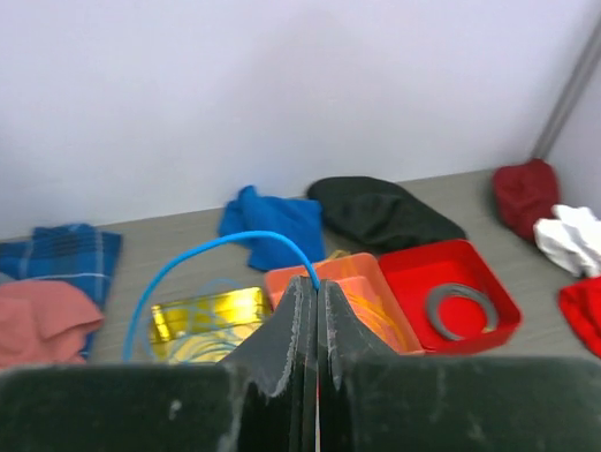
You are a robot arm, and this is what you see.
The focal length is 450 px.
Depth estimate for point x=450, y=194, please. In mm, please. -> 955
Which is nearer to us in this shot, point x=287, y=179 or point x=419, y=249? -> point x=419, y=249
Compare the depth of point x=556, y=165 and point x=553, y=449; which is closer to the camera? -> point x=553, y=449
